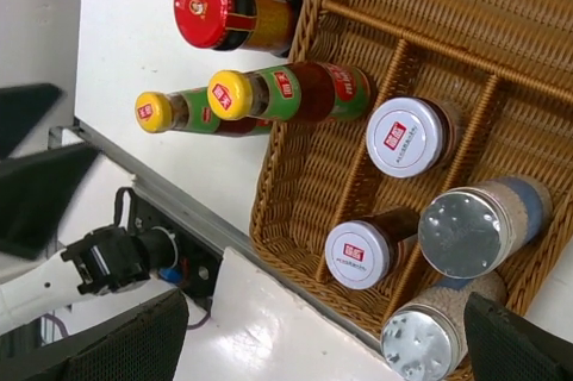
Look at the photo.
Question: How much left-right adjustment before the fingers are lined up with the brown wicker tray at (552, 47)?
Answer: Right 17.3 centimetres.

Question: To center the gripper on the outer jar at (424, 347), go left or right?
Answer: Right.

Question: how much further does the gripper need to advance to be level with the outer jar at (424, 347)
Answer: About 7.2 centimetres.

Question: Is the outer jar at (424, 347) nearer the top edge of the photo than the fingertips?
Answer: No.

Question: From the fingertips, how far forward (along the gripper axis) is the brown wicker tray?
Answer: About 28.3 centimetres.

